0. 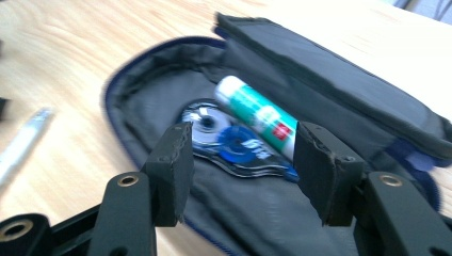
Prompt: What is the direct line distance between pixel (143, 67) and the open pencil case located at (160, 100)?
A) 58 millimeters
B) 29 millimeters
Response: B)

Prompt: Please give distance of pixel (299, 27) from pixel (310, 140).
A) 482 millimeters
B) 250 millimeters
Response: B)

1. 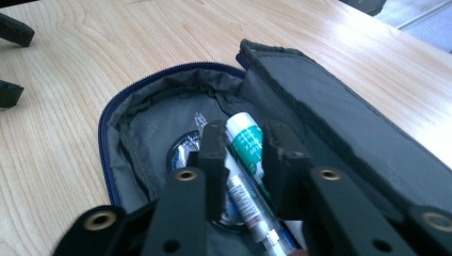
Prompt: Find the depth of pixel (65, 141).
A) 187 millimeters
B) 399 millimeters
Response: A)

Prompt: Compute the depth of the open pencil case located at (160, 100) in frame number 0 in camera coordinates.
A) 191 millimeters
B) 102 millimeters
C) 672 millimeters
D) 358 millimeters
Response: A)

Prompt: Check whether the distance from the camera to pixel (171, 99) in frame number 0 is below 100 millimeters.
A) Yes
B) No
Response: B)

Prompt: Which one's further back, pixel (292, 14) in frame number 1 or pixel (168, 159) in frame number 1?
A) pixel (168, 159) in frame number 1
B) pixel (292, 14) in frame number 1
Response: B)

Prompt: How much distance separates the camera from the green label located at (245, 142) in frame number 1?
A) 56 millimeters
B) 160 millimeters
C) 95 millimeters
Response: B)

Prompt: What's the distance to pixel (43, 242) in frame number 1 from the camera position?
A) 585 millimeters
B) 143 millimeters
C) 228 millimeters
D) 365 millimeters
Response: B)

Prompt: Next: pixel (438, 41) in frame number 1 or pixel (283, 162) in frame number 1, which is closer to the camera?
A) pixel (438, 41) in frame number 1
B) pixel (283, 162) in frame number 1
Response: B)

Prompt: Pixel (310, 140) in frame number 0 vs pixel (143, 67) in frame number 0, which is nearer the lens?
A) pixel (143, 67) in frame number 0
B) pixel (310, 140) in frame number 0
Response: B)

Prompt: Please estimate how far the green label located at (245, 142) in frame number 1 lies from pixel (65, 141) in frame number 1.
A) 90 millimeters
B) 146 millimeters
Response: B)

